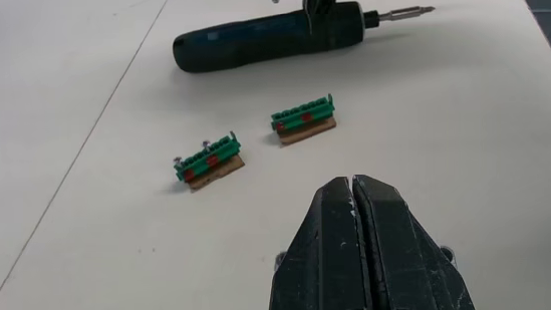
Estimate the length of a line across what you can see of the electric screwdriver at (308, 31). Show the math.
Physical size ~ 23.1 cm
Edges: (175, 56), (433, 8)
Size in pixels = sqrt((433 - 175)**2 + (56 - 8)**2) = 262 px
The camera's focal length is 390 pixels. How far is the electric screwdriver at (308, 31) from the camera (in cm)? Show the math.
Depth = focal length * physical size / size in pixels = 390 * 23.1 / 262 = 34.4 cm
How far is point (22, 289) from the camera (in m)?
0.229
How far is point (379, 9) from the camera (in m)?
0.372
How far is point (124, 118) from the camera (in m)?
0.320
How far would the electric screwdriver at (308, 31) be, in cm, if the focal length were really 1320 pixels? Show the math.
Depth = focal length * physical size / size in pixels = 1320 * 23.1 / 262 = 116.4 cm
